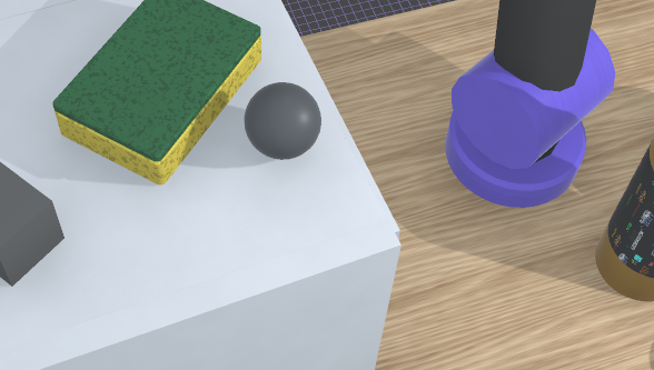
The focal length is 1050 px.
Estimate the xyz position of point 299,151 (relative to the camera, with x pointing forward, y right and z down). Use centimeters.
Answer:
(60.5, -1.6, -1.9)

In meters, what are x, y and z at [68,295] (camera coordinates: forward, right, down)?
(0.572, -0.140, 0.060)

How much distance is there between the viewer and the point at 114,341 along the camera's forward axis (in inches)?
21.96

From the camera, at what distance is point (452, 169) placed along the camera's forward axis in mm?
924

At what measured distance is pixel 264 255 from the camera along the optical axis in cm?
59.1

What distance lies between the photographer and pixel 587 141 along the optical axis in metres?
0.953

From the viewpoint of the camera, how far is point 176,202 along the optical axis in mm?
607

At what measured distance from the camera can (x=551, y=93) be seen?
2.679 ft

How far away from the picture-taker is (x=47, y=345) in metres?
0.555

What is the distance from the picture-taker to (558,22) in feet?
2.495

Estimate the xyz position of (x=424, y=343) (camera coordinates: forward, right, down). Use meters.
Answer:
(0.837, 0.078, 0.127)

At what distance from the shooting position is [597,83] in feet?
2.770
